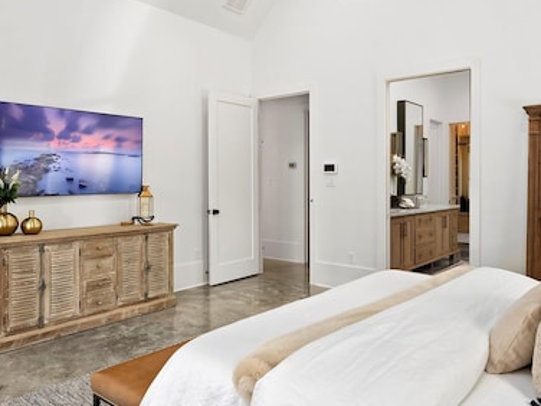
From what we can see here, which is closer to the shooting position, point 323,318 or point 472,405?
point 472,405

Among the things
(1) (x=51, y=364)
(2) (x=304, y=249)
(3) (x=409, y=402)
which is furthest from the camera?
(2) (x=304, y=249)

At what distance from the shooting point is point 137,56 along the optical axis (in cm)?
514

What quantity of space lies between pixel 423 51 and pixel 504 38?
75 centimetres

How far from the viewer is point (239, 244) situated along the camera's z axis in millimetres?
6076

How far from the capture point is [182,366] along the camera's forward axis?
154 centimetres

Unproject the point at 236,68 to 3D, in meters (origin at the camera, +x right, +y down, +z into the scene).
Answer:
(-0.42, -1.65, 6.25)

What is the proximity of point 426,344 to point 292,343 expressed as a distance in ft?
1.33

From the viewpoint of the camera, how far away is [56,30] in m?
4.46

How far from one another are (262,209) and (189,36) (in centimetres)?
302

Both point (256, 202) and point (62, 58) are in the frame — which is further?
point (256, 202)

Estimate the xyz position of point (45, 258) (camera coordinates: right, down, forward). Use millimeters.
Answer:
(-1741, 434, 3763)

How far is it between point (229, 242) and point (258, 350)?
449 cm

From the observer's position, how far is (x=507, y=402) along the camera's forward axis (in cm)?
130

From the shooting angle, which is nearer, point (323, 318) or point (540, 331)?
point (540, 331)

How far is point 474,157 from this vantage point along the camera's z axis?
460 centimetres

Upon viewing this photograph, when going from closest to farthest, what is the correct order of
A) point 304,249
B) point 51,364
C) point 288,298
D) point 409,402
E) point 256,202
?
point 409,402
point 51,364
point 288,298
point 256,202
point 304,249

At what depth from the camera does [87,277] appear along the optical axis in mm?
4048

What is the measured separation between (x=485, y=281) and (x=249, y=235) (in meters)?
4.09

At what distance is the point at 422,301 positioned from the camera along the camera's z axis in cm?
194

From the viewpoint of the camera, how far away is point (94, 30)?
15.6 ft

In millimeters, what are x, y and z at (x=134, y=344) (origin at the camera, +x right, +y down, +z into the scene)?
(-1030, 1076, 3640)

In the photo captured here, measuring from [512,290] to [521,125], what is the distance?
255 centimetres
